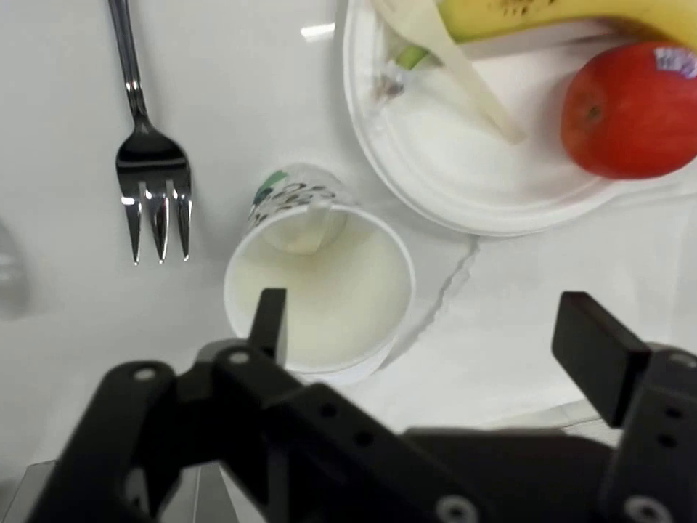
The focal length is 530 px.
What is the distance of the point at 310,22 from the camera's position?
29.4cm

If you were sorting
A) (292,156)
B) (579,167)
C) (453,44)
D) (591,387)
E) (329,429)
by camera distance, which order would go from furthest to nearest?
1. (579,167)
2. (292,156)
3. (453,44)
4. (591,387)
5. (329,429)

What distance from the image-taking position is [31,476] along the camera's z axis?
1.279 feet

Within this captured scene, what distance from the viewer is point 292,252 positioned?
12.51 inches

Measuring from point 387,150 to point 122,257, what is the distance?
0.181 m

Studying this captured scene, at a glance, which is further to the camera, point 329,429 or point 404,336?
point 404,336

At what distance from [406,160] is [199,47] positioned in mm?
135

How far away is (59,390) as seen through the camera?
374mm

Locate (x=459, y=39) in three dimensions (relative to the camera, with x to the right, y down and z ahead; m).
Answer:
(0.061, -0.121, 0.295)

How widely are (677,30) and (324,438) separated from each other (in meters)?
0.327

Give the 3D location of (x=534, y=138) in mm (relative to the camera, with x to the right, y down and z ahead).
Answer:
(118, -78, 345)

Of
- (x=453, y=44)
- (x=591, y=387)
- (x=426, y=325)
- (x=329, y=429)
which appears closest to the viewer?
(x=329, y=429)

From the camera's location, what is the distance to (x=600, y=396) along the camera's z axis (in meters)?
0.140

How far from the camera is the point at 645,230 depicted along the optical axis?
39.4cm

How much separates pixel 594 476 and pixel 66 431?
406mm

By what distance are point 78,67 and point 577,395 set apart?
44.0 centimetres

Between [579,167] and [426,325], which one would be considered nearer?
[579,167]

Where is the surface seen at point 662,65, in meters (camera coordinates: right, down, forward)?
(0.162, -0.101, 0.285)

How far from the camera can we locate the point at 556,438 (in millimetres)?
97

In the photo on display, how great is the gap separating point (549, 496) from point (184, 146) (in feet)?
0.925

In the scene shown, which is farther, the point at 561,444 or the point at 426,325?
the point at 426,325

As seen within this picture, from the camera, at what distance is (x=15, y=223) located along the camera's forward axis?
0.315m

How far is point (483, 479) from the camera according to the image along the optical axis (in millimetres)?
85
